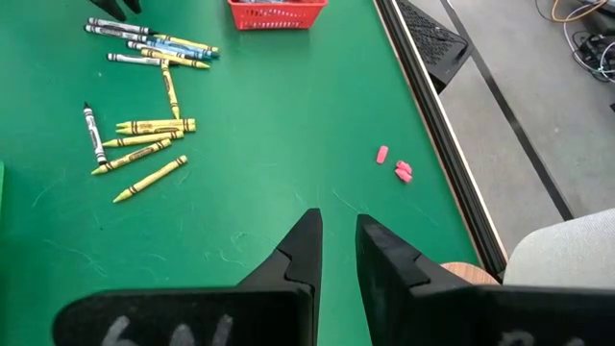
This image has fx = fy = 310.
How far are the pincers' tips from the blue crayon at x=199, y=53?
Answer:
~429 millimetres
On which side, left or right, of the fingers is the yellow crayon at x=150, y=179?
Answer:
left
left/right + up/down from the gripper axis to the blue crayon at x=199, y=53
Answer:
left by 177 millimetres, then up by 53 millimetres
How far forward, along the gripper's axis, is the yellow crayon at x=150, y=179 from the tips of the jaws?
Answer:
~239 millimetres
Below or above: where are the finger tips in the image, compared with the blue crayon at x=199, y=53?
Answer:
below
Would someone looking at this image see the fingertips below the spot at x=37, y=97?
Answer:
yes
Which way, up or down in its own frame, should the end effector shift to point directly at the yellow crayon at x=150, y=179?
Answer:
down
